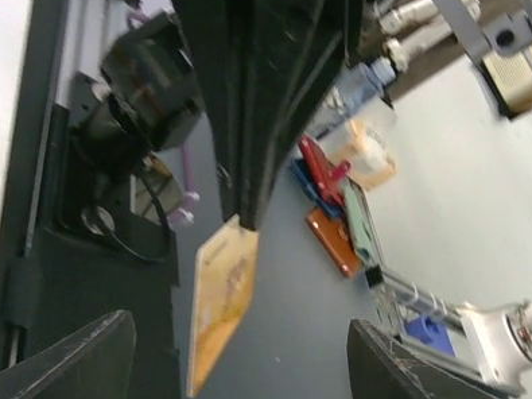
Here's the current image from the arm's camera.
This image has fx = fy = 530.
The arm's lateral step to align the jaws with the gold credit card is 0.2 inches to the left.
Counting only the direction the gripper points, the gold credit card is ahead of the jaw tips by 1.3 inches.
